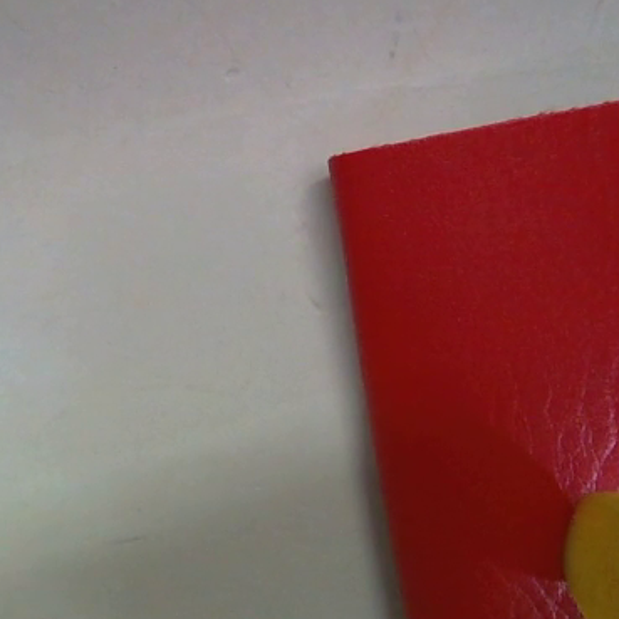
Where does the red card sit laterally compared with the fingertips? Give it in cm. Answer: Right 4.5 centimetres.
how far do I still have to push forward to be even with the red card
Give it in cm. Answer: About 1.5 centimetres.
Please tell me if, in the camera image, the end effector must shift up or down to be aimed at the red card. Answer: Up.
